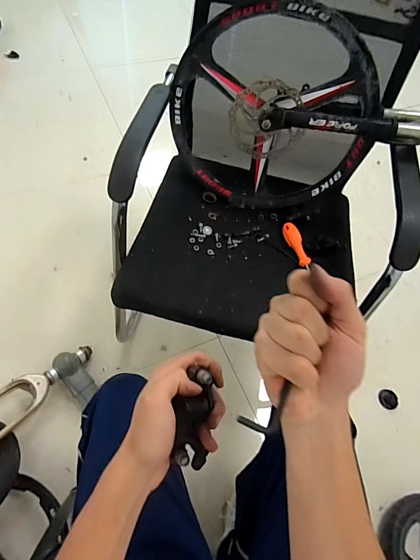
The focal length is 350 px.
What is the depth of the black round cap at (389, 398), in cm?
105.1
